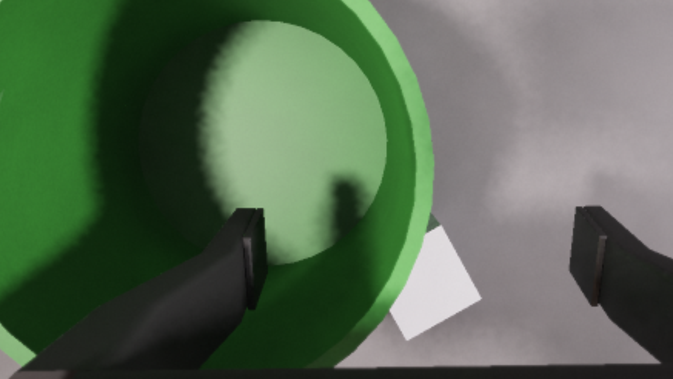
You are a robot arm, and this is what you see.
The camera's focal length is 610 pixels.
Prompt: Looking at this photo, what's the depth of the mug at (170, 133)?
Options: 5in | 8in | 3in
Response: 8in

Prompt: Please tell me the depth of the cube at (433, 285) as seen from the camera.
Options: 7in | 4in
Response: 7in

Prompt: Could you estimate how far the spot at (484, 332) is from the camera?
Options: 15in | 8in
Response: 8in

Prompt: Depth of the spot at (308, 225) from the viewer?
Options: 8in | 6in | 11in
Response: 8in

